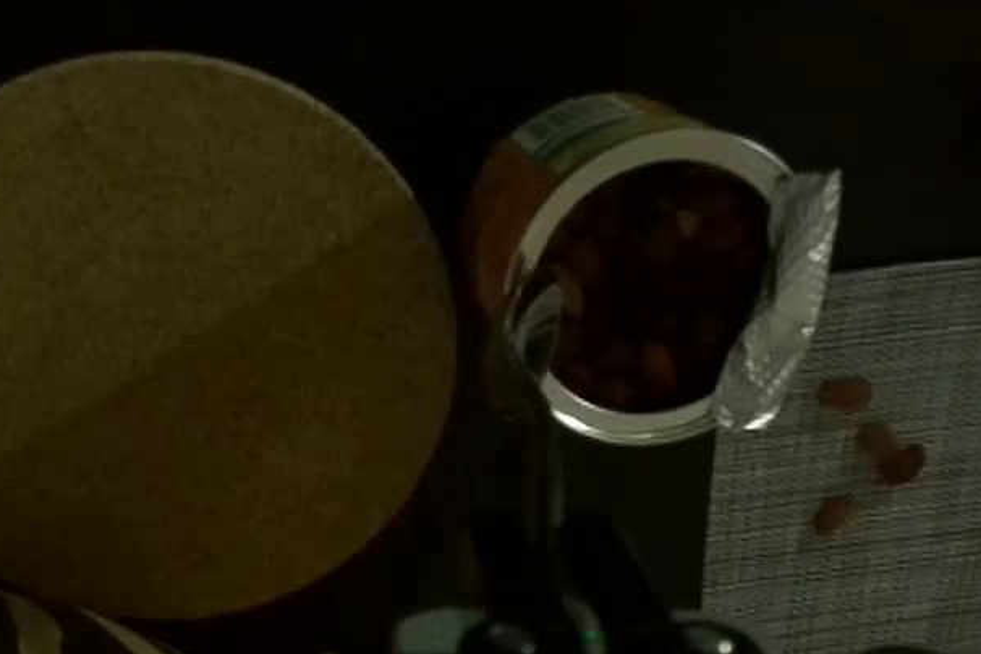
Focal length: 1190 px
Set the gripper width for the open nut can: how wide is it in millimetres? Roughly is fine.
around 97 millimetres
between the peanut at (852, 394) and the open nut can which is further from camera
the peanut
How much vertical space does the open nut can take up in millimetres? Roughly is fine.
around 71 millimetres
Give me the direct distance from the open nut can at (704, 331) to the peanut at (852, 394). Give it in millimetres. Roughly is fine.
around 103 millimetres
